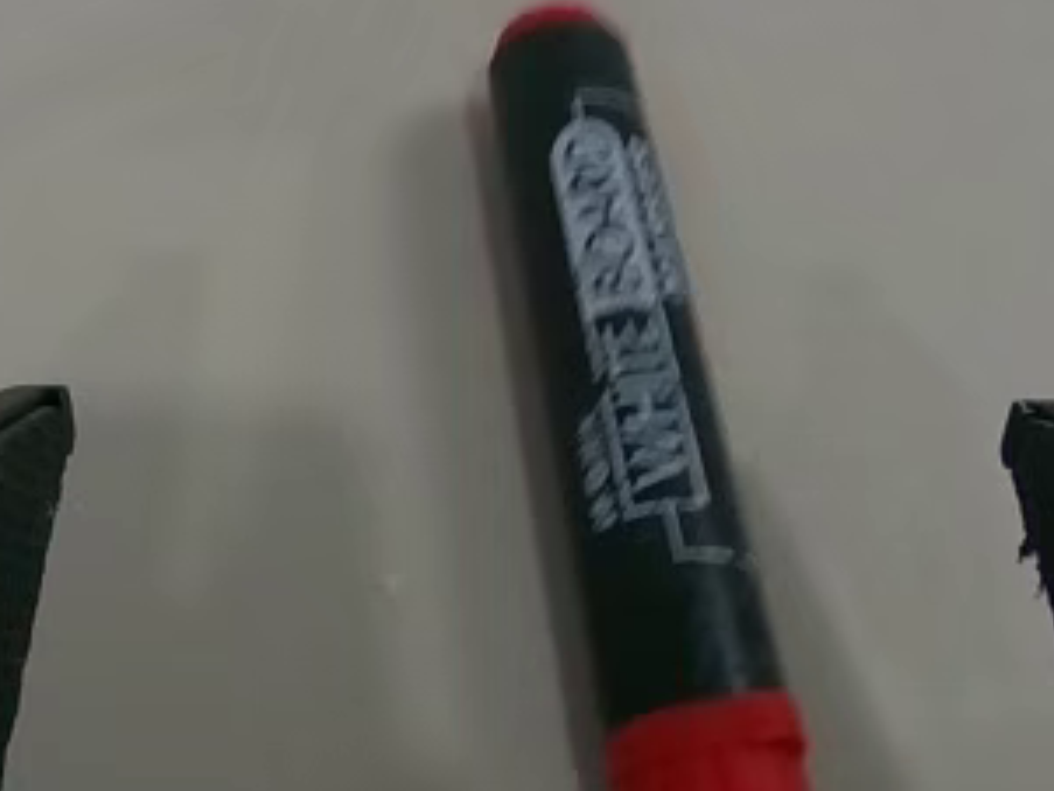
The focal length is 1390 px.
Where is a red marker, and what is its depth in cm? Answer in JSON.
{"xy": [705, 726], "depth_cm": 11.9}
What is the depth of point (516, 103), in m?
0.162
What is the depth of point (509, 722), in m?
0.135
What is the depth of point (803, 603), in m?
0.141
